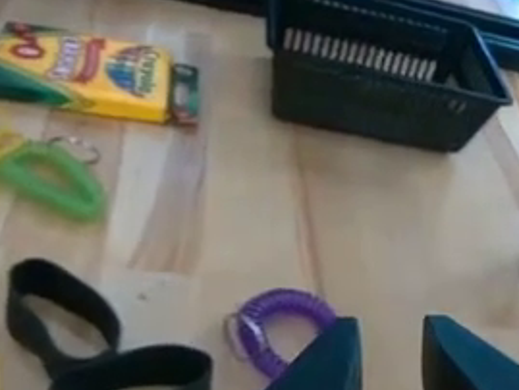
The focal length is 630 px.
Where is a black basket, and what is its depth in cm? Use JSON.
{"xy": [388, 76], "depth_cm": 37.5}
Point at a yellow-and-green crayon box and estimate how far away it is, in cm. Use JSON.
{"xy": [58, 68], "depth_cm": 35.2}
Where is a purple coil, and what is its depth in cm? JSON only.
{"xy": [284, 300], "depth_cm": 28.0}
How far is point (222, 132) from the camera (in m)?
0.37
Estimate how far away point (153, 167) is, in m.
0.33
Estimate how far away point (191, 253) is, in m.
0.30
